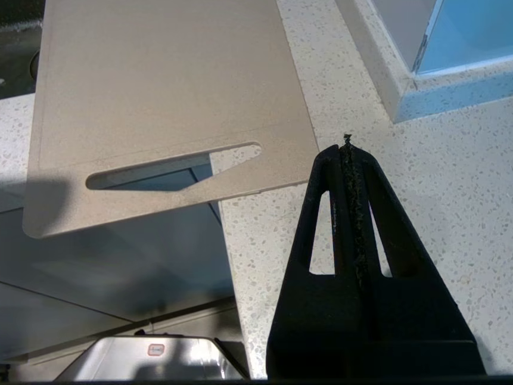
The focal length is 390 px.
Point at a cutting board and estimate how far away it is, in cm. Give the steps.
Location: (167, 84)
Opposite edges: (36, 96), (302, 96)
Apparent size = 302 - 36 = 266 px
True size ≈ 26.5 cm
Distance from the camera = focal length * true size / apparent size = 390 * 26.5 / 266 = 38.9 cm
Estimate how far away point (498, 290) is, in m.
0.280
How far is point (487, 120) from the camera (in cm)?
35.2
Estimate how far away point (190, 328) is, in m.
1.040
